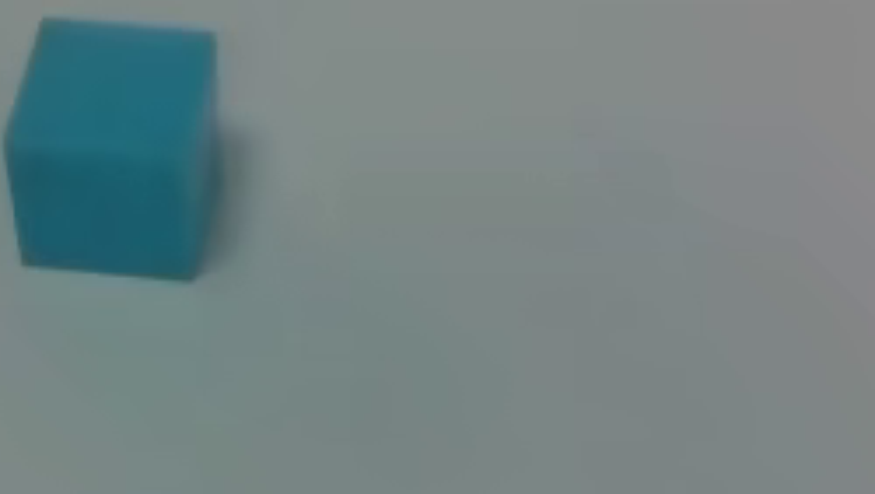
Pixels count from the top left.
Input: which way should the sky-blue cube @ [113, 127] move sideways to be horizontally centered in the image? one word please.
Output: right
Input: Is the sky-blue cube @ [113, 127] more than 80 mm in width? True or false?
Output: false
